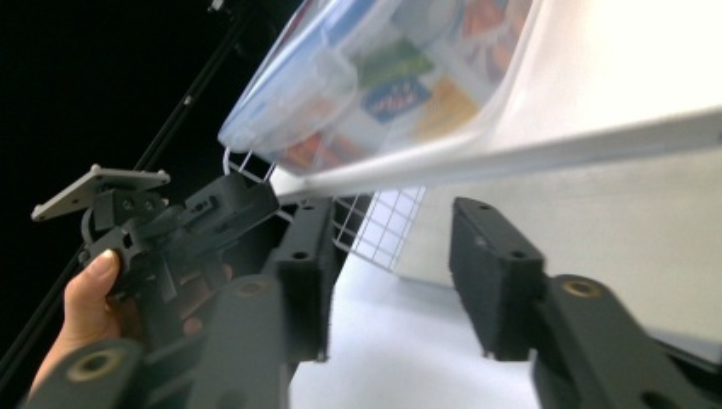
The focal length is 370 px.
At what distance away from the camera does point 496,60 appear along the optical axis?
0.435ft

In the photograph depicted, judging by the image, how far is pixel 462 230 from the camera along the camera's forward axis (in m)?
0.096

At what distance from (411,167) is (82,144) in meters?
1.196

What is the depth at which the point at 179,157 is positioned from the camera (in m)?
1.185

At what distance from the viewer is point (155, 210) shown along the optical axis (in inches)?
10.93

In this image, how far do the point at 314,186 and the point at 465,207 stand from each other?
167 millimetres

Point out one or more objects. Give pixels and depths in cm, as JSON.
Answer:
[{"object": "container", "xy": [383, 77], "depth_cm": 12.8}]

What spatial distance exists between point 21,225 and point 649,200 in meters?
1.282

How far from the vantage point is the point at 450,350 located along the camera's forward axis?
33.9 cm

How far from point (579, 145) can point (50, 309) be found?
50.04 inches

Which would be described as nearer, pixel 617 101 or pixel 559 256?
pixel 617 101

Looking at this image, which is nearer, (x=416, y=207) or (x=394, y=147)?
(x=394, y=147)

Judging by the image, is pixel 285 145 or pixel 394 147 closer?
pixel 394 147

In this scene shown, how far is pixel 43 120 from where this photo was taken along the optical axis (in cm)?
98.3

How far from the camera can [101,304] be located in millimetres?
222

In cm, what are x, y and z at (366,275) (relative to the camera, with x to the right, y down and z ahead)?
(1.0, 9.6, 51.0)

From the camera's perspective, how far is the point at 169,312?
239mm

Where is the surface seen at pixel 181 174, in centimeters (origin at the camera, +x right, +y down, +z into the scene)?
(-57.2, -9.9, 118.3)
